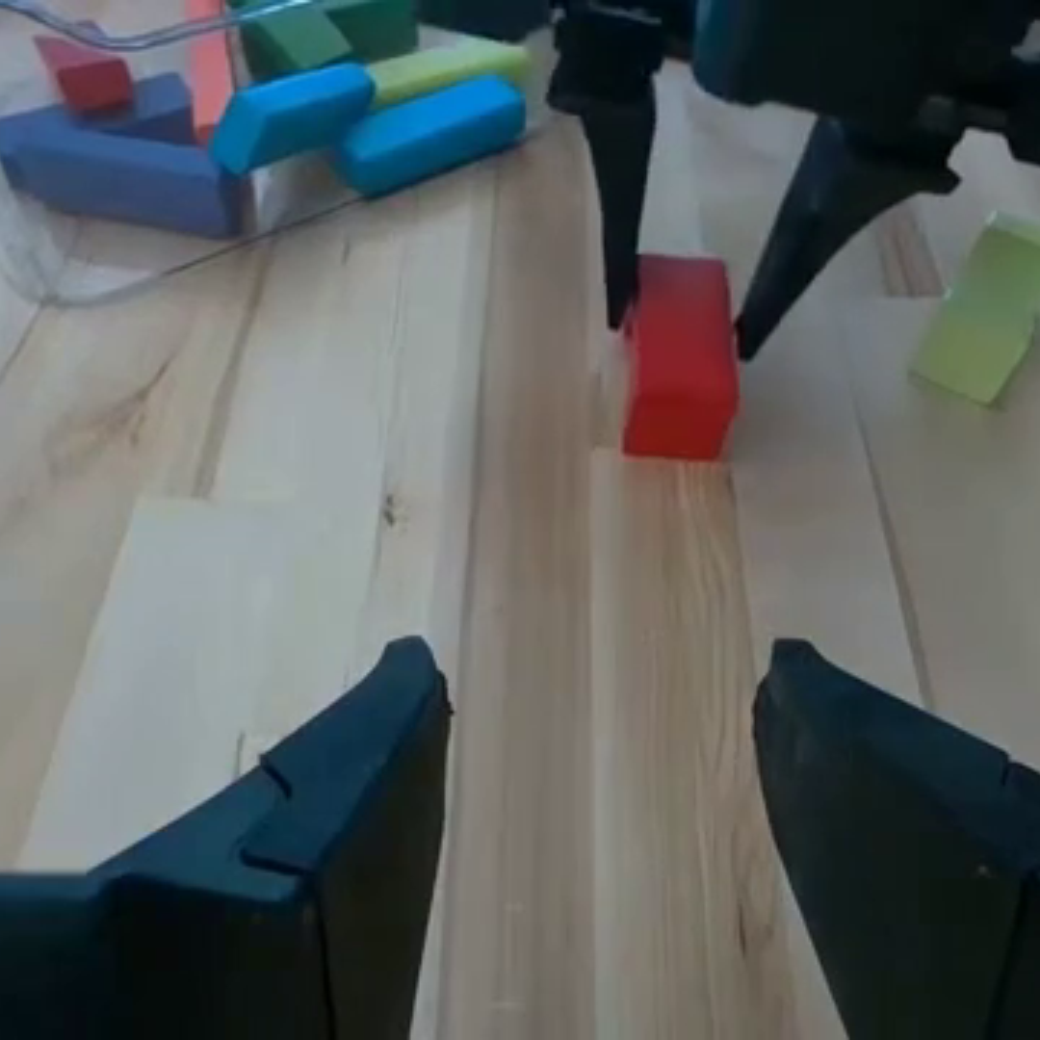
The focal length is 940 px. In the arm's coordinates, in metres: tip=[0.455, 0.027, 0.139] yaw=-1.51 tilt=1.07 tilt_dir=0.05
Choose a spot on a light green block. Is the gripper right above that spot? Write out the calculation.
Light green block: pixel (986, 313)
Where the gripper would land: (549, 992)
Error right in the picture ~ 0.144 m
Error up in the picture ~ 0.192 m
Picture right, in the arm's axes = (cos(yaw), sin(yaw)) = (cos(-1.51), sin(-1.51)) = (0.061, -0.998)
Picture up, in the arm's axes = (-sin(yaw), cos(yaw)) = (0.998, 0.061)
Move = error right * picture right + error up * picture up = 0.144 * (0.061, -0.998) + 0.192 * (0.998, 0.061) = (0.200, -0.132) m
Goal = tip + move = (0.455, 0.027) + (0.200, -0.132) = (0.655, -0.105) m
Length of the move = sqrt(0.200**2 + (-0.132)**2) = 0.240 m
Lined up (within 0.02 m)? 0.240 >= 0.02, so no
